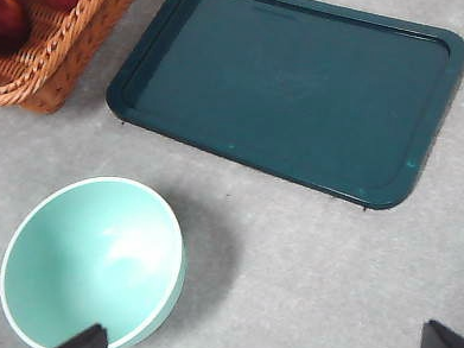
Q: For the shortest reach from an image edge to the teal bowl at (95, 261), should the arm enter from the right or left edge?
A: left
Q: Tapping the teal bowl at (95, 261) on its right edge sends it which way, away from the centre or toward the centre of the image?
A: away from the centre
